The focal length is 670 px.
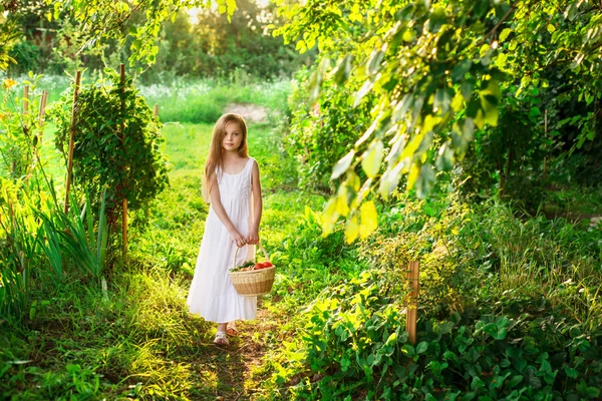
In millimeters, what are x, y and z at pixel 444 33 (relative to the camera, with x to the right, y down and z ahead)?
(433, -502, 2012)

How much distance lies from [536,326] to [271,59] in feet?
67.5

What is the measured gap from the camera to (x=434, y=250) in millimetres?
3734

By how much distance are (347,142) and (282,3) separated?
8.44 feet

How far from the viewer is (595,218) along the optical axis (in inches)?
270

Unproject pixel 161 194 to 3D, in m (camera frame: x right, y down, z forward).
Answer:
(-1.69, -0.07, 8.09)

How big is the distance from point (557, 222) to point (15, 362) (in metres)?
4.20

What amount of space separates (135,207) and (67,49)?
1010 centimetres

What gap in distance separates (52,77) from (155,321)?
1355cm

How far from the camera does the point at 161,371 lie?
3727 mm

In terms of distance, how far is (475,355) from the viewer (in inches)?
129

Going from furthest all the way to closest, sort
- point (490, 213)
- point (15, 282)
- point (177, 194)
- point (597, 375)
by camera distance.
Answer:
point (177, 194) → point (490, 213) → point (15, 282) → point (597, 375)

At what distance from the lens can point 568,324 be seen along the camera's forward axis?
352 centimetres

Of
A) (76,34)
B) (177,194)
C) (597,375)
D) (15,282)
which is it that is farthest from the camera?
(177,194)

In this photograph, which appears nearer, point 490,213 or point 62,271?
point 62,271

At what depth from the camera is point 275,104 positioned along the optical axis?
1471cm

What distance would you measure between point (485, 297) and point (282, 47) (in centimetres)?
2057

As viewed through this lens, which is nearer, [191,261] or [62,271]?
[62,271]

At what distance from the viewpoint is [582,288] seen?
399 cm

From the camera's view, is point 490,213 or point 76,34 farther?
point 490,213

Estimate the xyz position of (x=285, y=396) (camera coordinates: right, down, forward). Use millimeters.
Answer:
(-84, 1062, 3625)

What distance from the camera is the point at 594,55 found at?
380 cm

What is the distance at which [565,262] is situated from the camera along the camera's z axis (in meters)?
4.57
